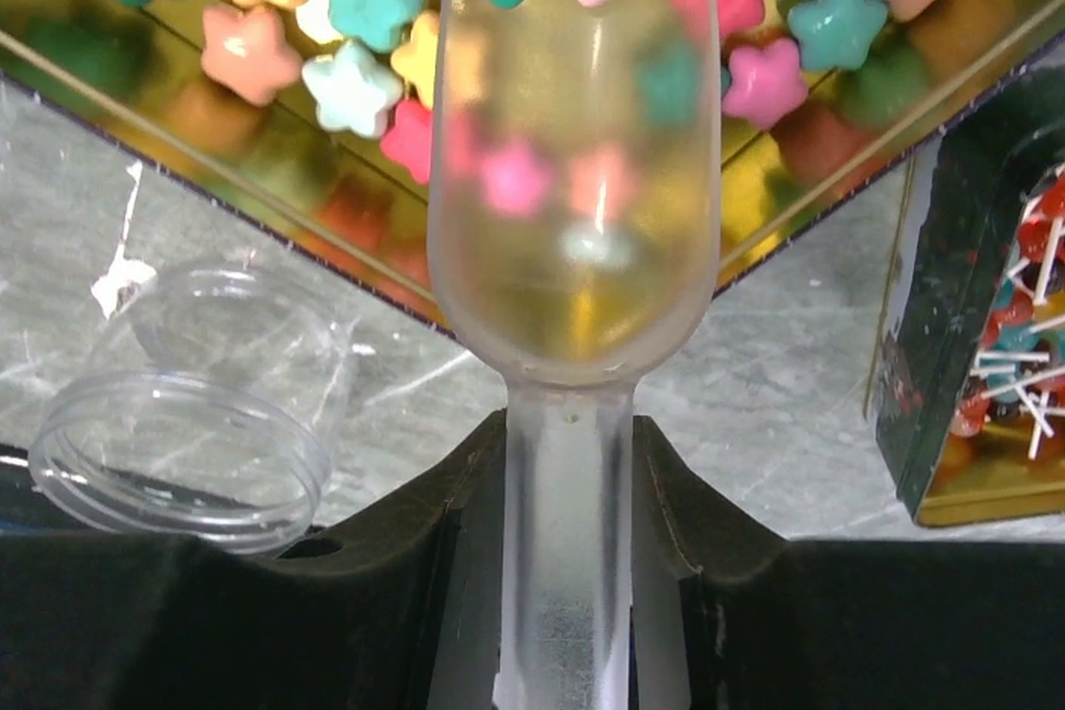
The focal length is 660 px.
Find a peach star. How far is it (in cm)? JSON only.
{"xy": [248, 56], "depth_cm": 15.8}
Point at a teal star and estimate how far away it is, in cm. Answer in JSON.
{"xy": [836, 23], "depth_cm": 16.1}
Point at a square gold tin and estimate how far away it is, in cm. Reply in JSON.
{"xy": [101, 56], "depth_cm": 14.0}
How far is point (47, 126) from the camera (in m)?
0.185
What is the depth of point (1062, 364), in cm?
25.2
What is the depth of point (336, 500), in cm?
32.2
